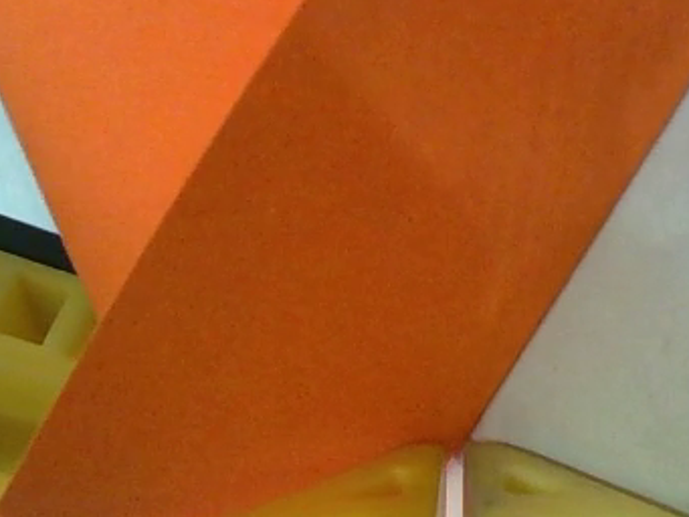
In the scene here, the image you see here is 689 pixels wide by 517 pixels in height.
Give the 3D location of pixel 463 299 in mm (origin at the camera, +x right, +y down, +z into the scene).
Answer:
(12, 4, 76)

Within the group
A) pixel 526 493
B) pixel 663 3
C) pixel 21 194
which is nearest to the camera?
pixel 663 3

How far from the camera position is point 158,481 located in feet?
0.265

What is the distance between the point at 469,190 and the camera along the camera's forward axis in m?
0.066

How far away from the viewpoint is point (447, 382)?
8.5 cm

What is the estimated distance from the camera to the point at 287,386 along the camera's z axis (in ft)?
0.256

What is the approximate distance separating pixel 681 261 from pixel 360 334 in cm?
3.0

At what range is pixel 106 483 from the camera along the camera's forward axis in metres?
0.079

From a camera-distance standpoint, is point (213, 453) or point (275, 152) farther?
point (213, 453)

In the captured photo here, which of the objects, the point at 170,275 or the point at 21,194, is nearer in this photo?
the point at 170,275

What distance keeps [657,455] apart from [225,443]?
41 mm

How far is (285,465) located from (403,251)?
2.9cm

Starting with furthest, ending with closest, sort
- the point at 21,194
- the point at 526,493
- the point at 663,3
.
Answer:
the point at 21,194 > the point at 526,493 > the point at 663,3

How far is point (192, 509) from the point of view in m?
0.084

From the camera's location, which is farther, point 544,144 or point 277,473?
point 277,473

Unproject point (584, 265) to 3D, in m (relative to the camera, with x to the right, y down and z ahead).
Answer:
(0.022, 0.001, 0.072)

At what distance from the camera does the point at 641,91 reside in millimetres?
60

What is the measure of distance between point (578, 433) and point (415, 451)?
0.018 metres

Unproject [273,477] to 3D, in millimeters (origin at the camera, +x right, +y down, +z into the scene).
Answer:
(-7, 23, 86)

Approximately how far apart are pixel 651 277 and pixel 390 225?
0.023m

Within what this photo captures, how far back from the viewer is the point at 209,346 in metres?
0.072

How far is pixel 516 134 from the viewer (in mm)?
63
